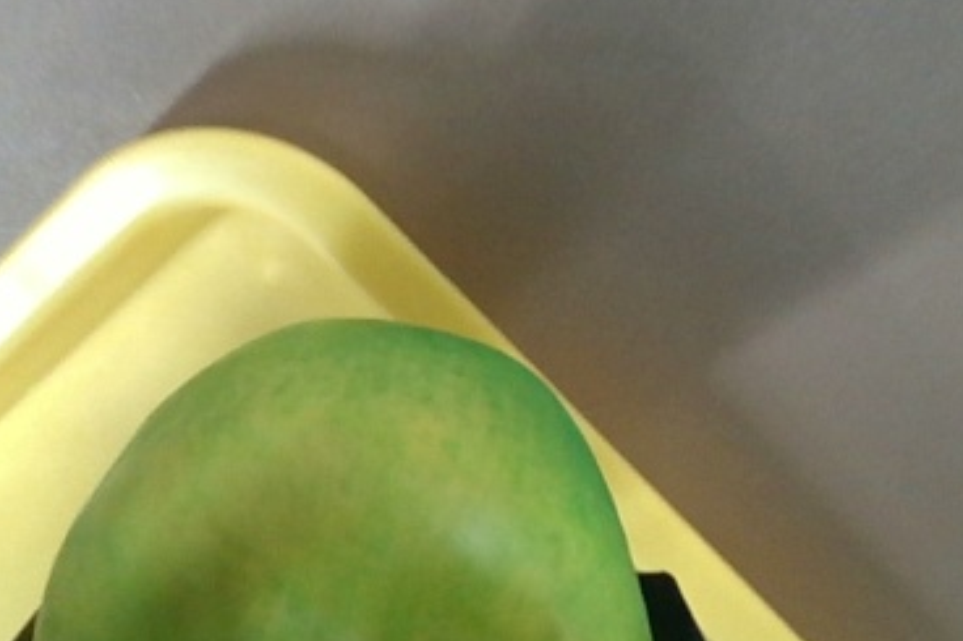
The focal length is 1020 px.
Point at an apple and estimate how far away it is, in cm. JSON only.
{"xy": [344, 626], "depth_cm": 11.3}
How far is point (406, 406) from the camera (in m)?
0.124
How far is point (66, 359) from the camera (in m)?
0.223
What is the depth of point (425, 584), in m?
0.114
